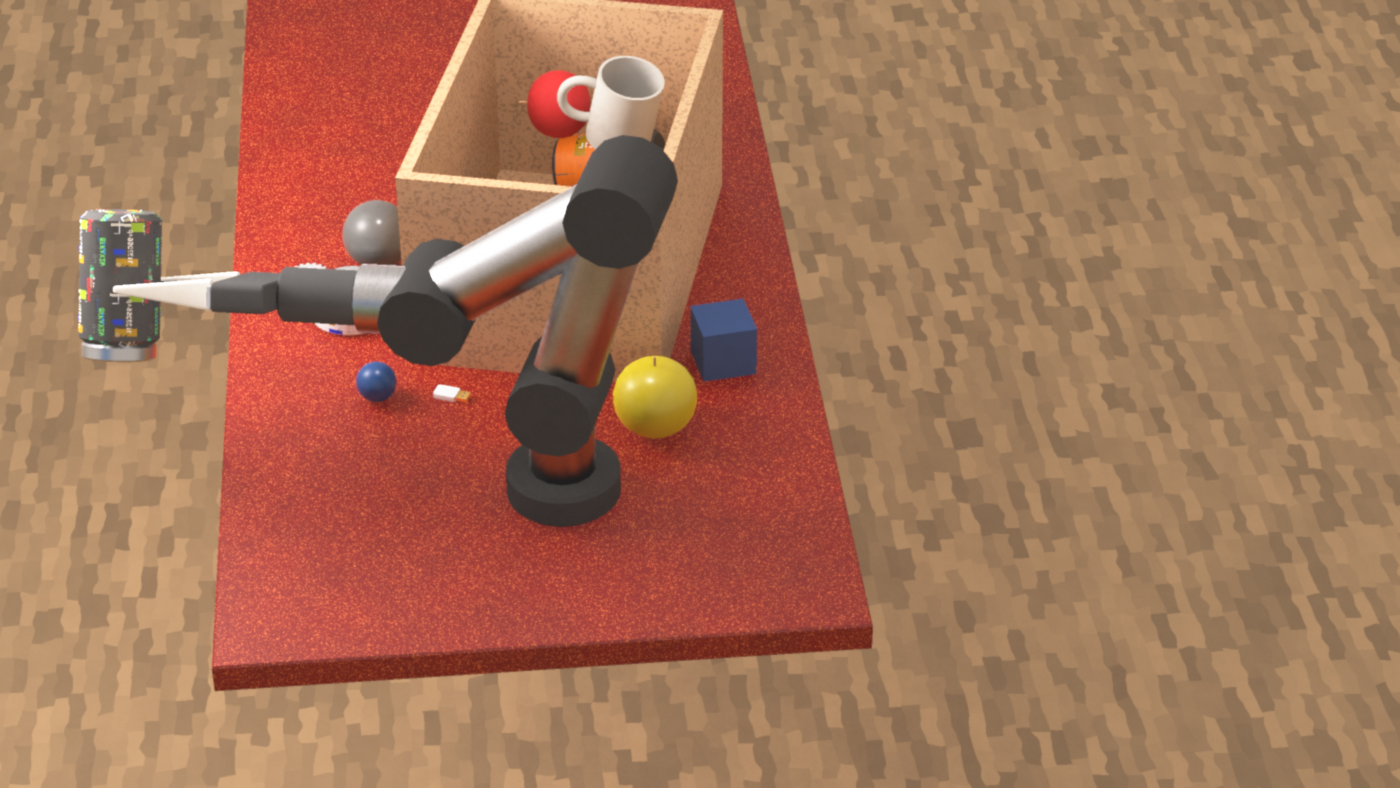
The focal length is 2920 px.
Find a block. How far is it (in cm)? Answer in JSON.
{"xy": [723, 340], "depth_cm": 290.9}
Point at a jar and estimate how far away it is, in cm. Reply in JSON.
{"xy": [113, 264], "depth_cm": 271.7}
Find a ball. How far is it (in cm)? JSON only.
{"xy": [376, 381], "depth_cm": 287.8}
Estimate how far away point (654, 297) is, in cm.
286.2
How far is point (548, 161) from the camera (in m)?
3.231
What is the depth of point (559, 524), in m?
2.741
